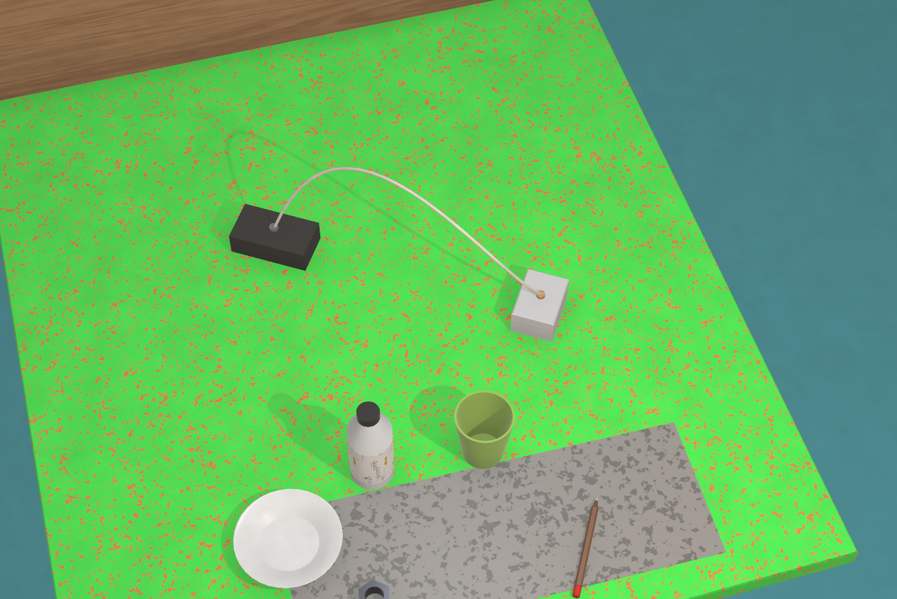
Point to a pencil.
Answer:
(585, 550)

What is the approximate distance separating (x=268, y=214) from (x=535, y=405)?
1.613 feet

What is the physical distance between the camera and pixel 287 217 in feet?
7.375

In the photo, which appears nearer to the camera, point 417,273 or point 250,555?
point 250,555

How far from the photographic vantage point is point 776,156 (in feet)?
10.874

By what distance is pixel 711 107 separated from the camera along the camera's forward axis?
339.6 centimetres

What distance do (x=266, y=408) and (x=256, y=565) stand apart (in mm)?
242

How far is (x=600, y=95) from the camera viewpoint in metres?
2.447

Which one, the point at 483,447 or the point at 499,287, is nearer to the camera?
the point at 483,447

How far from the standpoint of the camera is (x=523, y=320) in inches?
84.67

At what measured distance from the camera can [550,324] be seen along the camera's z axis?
213.8 centimetres

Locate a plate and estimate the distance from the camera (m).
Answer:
(287, 538), 1.989 m

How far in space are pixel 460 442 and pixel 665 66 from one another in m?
1.684

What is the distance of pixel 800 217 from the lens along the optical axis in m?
3.218

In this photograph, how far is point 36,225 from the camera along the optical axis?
2.289 m

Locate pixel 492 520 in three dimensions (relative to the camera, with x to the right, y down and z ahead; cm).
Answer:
(5.9, 29.0, 201.1)

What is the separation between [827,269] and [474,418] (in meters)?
1.336

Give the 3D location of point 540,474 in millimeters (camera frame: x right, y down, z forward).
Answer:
(124, 235, 2050)

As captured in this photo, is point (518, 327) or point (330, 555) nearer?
point (330, 555)
